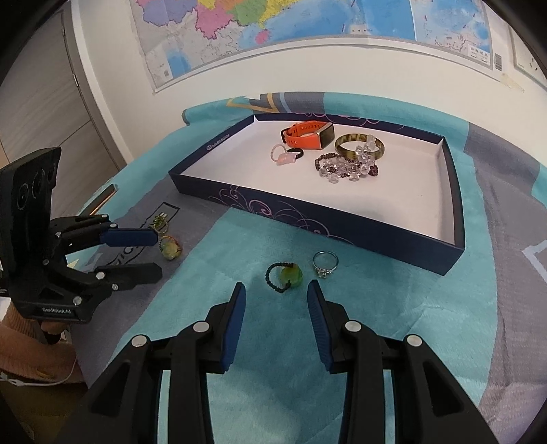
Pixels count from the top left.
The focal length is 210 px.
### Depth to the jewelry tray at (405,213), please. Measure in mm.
152 mm

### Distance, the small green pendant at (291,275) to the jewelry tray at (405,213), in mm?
111 mm

